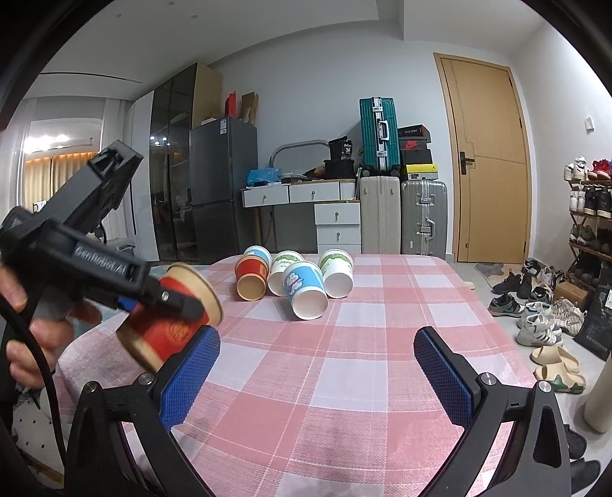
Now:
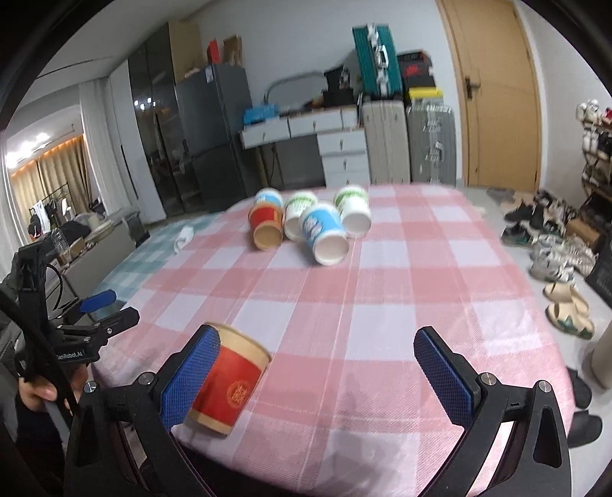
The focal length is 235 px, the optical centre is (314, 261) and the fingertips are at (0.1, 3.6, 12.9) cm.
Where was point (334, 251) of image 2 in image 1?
[312, 307]
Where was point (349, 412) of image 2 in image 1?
[307, 456]
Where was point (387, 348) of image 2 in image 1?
[355, 399]
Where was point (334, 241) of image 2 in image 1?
[313, 297]
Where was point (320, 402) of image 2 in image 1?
[277, 444]
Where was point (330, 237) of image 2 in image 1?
[310, 292]
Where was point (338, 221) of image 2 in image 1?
[320, 280]
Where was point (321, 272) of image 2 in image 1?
[297, 325]
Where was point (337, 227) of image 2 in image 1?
[318, 284]
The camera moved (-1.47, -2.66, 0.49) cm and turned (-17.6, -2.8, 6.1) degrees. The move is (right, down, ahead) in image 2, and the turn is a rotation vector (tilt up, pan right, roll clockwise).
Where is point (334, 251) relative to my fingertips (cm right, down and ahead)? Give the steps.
Same point in image 1: (312, 307)
Lens distortion: small
Corrected for the turn = (312, 307) rotated by (17.6, 2.8, -6.1) degrees = (325, 234)
Disparity in y = 234 - 251 = -17 px
Pixels from centre = 234 - 261 = -27 px
Depth = (focal length · move down - pixels from centre · move ahead) / disparity = (235 · (-2.66) - (-27) · 0.49) / (-17) = (-625.1 - (-13.23)) / (-17) = -611.87 / (-17) = 36.0 cm
Right of the camera = (x - centre x) · depth / focal length = (334 - 314) · 36.0 / 235 = 3.1 cm
Down from the camera = (y - centre y) · depth / focal length = (251 - 261) · 36.0 / 235 = -1.5 cm
From the fingertips = (right, down, depth) - fingertips = (3.1, -1.5, 36.0) - (0.1, 3.6, 12.9) = (3.0, -5.1, 23.1) cm
Would closing now pinch that exact spot? no
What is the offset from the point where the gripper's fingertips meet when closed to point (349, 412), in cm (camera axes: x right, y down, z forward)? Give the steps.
Same point in image 1: (307, 456)
Lens distortion: too large to triangulate
Depth ≈ 17.6 cm
Right of the camera ≈ 3.1 cm
Down from the camera ≈ 13.4 cm
From the fingertips = (right, down, depth) - fingertips = (3.1, 13.4, 17.6) - (0.1, 3.6, 12.9) = (3.0, 9.8, 4.7) cm
Would closing now pinch that exact spot? no
